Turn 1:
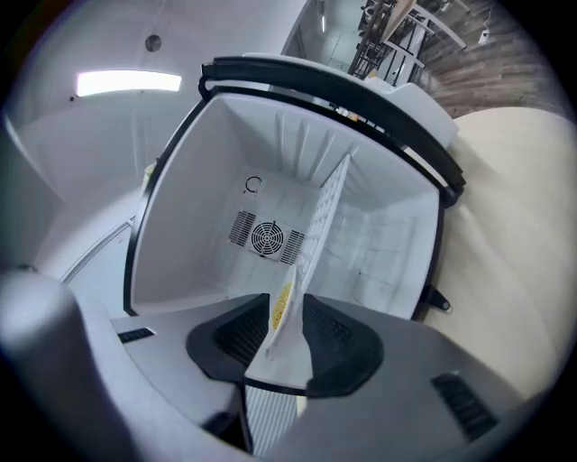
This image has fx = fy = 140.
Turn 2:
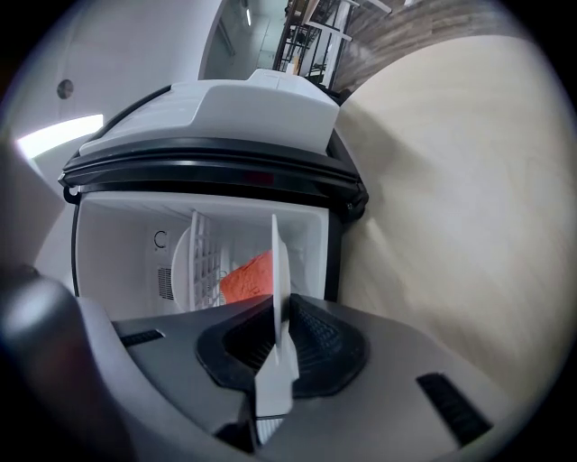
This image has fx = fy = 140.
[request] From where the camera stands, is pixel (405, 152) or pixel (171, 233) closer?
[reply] Pixel (405, 152)
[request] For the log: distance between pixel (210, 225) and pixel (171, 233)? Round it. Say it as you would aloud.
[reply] Eight inches
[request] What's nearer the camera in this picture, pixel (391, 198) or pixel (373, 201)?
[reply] Pixel (391, 198)
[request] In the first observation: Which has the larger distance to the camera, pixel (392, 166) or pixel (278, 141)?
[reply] Pixel (278, 141)
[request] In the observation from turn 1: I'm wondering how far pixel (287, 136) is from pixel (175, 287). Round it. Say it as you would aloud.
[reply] Fourteen inches
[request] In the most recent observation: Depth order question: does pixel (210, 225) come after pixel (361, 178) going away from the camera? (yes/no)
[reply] Yes
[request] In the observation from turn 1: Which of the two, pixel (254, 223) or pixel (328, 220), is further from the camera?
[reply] Pixel (254, 223)
